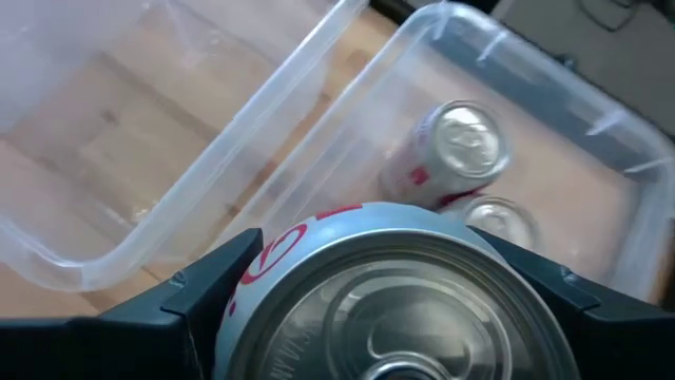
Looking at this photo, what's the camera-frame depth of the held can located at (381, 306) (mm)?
approximately 62 mm

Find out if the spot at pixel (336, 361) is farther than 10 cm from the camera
no

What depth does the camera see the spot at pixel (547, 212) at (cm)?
approximately 35.1 cm

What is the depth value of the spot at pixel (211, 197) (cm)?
approximately 31.4 cm

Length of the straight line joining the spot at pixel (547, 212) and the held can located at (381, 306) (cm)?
approximately 35.7 cm

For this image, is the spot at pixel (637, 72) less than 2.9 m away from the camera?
yes

